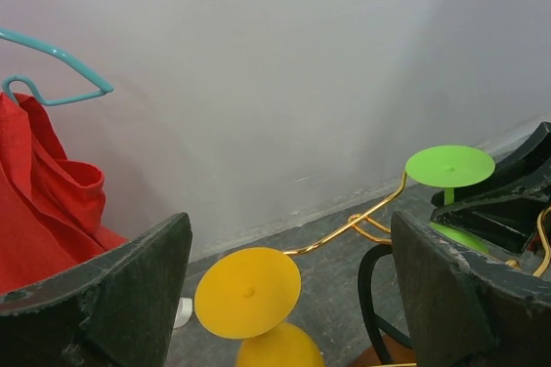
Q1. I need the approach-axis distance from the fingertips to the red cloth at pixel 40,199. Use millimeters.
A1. 117 mm

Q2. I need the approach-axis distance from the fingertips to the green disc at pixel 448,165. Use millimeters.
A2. 143 mm

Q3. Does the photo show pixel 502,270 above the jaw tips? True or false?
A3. False

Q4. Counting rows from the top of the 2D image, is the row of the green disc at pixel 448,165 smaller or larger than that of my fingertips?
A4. Smaller

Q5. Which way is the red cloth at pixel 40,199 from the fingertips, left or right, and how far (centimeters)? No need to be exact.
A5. Left by 22 cm

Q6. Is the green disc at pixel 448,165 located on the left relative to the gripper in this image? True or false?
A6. False

